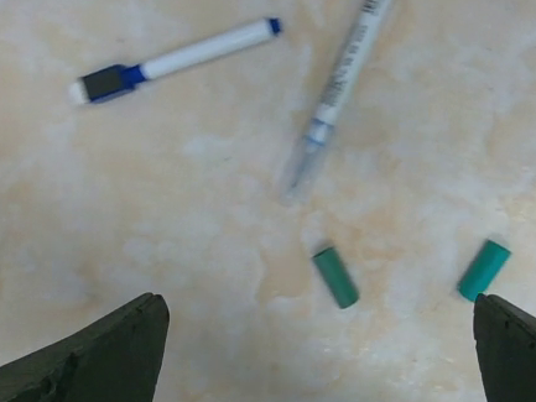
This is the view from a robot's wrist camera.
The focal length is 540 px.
Input: How far forward must the end effector still travel before its fingertips draw level with the white pen at pixel (307, 160)? Use centimeters. No need to be exact. Don't use digits.
Output: Twelve centimetres.
